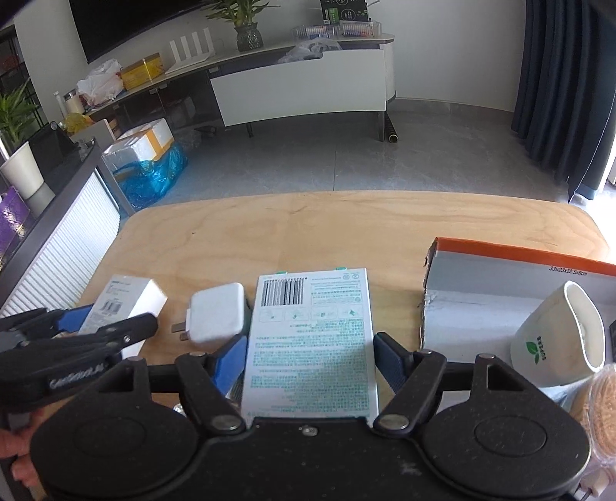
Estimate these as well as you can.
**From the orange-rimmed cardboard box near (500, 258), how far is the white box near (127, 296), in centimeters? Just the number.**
25.6

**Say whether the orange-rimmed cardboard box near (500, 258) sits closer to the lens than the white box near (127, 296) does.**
yes

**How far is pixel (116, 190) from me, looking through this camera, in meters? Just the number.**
0.536

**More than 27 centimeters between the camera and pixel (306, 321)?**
no

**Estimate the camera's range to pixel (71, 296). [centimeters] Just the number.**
39.3

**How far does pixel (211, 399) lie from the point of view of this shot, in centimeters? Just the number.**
6.5

